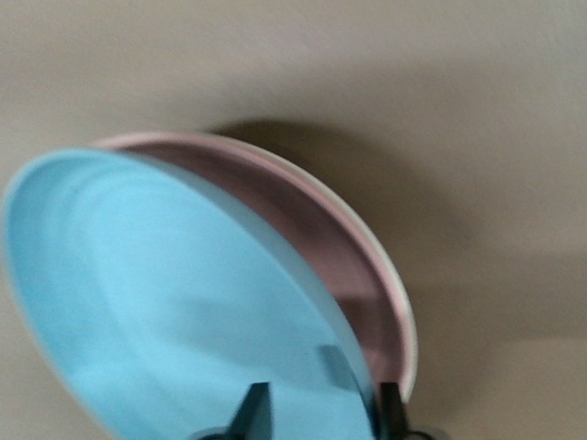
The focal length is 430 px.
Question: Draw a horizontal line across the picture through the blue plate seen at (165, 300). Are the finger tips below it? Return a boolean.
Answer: True

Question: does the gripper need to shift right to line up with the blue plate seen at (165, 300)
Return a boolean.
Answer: False

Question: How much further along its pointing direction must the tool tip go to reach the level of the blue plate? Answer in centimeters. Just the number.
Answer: 3.3

